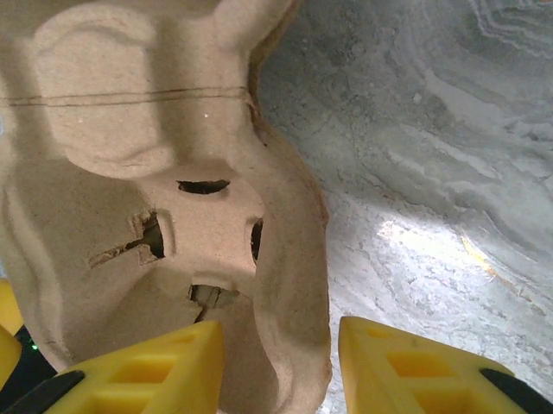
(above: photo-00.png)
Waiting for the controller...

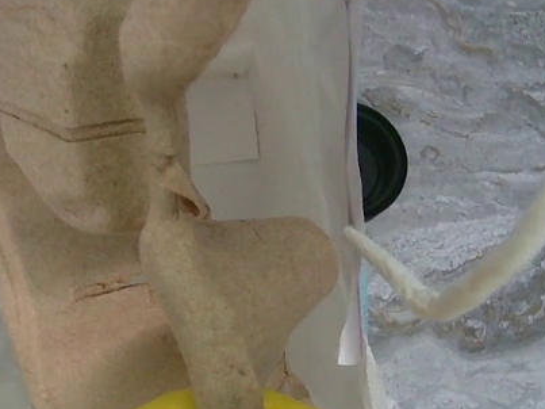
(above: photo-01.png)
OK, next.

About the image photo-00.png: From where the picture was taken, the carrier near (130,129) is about 3 inches away.
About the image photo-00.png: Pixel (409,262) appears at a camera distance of 5 inches.
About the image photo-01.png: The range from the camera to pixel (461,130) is 17 inches.
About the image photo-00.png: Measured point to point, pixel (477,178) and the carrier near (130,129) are 4 inches apart.
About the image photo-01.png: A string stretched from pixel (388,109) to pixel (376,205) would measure 3 inches.
